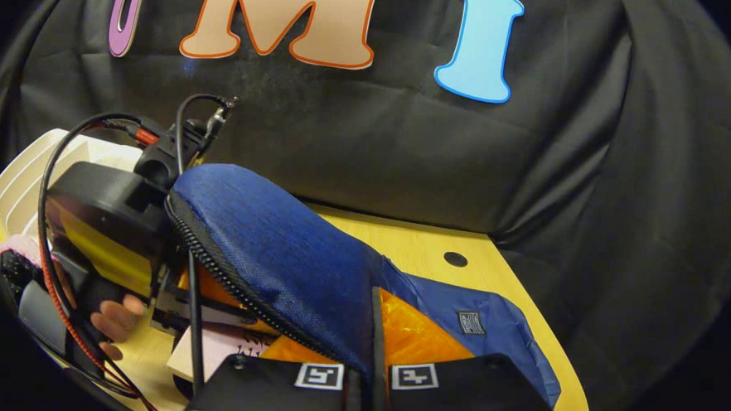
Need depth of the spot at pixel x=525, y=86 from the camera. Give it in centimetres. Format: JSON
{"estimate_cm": 40.3}

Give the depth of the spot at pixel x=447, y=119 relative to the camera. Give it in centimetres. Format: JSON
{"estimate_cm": 44.1}

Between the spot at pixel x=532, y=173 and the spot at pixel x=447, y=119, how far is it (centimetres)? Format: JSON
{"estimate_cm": 25.1}

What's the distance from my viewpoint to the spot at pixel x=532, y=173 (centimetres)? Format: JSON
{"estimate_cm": 50.2}

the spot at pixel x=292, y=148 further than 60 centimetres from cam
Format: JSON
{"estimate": false}

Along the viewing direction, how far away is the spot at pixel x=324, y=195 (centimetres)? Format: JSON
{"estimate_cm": 53.2}

